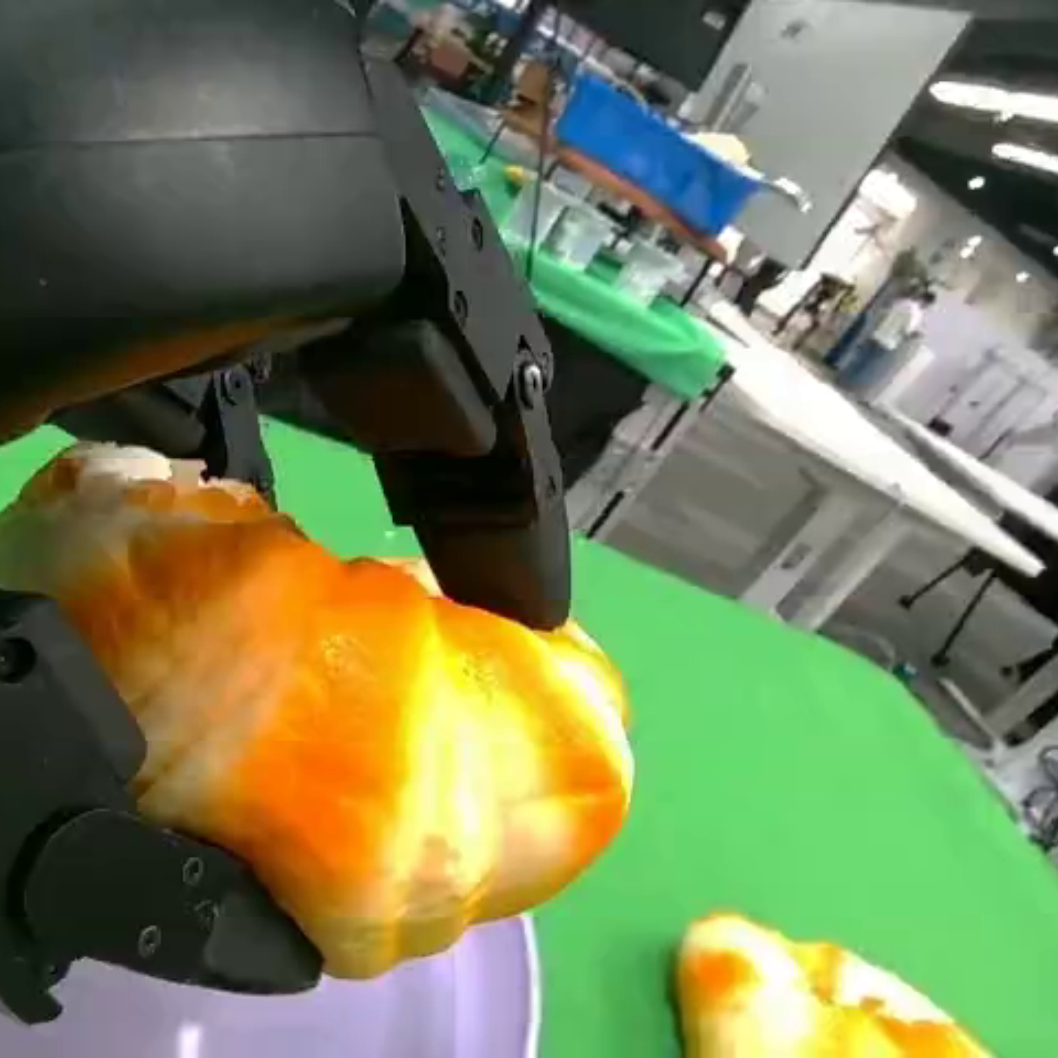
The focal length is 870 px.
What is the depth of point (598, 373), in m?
0.969
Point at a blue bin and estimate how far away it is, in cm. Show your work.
Position in the image: (602, 122)
Opposite edges: (570, 103), (739, 211)
Size in the image = √((739 − 570)² + (211 − 103)²) = 201 px
Physical size ≈ 22.4 cm
Distance = focal length × physical size ÷ size in the image = 870 × 22.4 ÷ 201 = 97.0 cm
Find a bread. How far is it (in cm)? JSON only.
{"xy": [759, 992], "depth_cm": 24.8}
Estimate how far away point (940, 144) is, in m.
5.168
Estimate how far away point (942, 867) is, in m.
0.432
